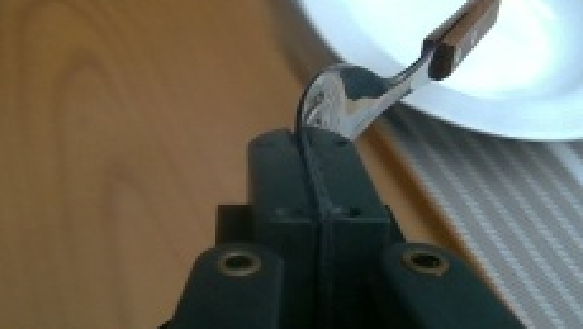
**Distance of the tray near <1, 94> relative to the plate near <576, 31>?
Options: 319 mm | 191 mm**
319 mm

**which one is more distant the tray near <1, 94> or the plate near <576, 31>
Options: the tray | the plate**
the plate

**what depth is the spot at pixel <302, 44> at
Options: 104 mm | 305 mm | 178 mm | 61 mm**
305 mm

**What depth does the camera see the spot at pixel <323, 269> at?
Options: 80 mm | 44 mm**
80 mm

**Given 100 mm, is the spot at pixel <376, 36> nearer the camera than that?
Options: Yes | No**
No

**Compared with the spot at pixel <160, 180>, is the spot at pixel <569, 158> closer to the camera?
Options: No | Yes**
No

